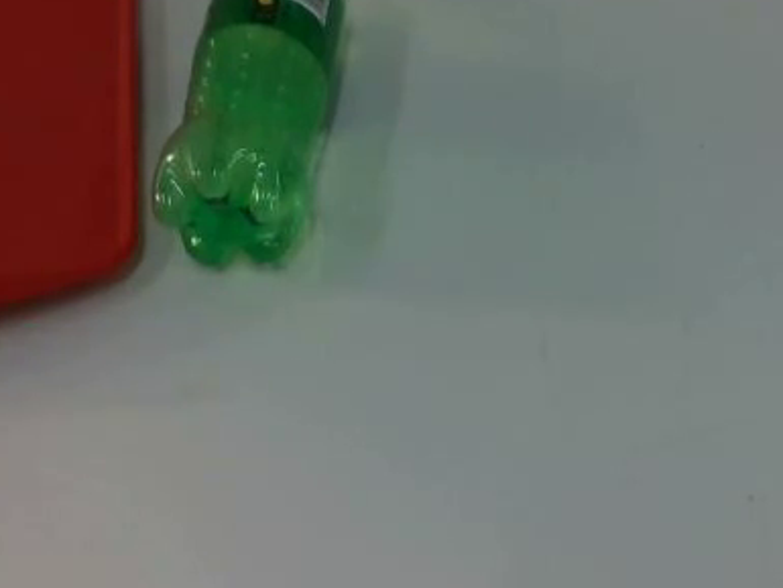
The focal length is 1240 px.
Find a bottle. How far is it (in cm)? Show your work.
Location: (236, 165)
Edges: (194, 61), (330, 95)
Apparent size = sqrt((330 - 194)^2 + (95 - 61)^2) = 140 px
Physical size ≈ 5.9 cm
Depth = focal length * physical size / apparent size = 1240 * 5.9 / 140 = 52.3 cm
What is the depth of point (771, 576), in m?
0.43
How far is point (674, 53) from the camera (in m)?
0.61
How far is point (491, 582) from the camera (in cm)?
42.7
